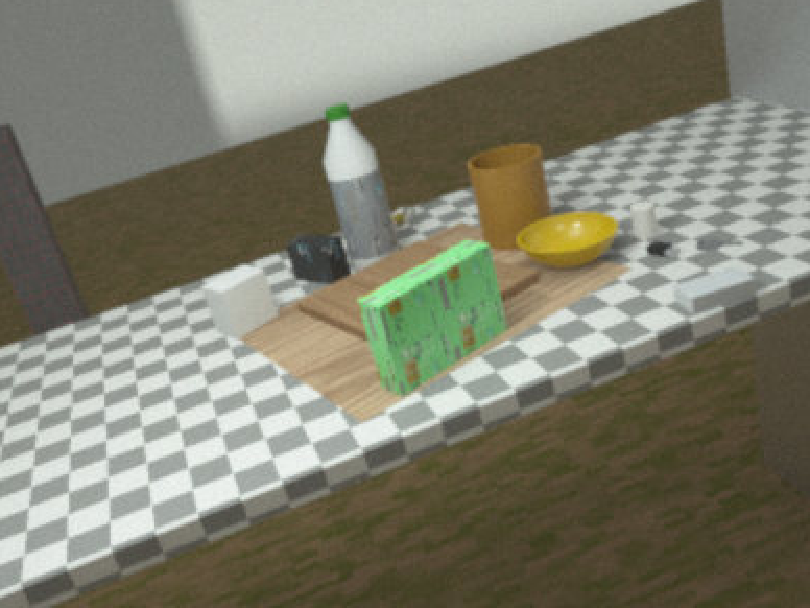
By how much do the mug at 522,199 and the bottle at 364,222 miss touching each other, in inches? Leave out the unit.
4.3
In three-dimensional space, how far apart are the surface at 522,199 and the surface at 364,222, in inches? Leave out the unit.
7.8
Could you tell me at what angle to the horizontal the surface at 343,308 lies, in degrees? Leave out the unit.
1
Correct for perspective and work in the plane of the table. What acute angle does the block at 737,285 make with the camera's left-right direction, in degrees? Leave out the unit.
14
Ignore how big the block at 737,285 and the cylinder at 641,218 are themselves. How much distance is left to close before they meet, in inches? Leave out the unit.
6.0
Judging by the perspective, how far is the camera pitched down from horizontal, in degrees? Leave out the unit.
25
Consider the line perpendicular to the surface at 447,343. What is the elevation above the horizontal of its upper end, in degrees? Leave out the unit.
0
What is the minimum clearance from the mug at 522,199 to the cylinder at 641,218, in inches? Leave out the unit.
4.0
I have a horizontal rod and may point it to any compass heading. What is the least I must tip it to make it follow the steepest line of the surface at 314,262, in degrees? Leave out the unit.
90
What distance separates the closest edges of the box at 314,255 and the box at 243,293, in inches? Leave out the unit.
3.1
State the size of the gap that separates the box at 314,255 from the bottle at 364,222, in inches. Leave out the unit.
0.5
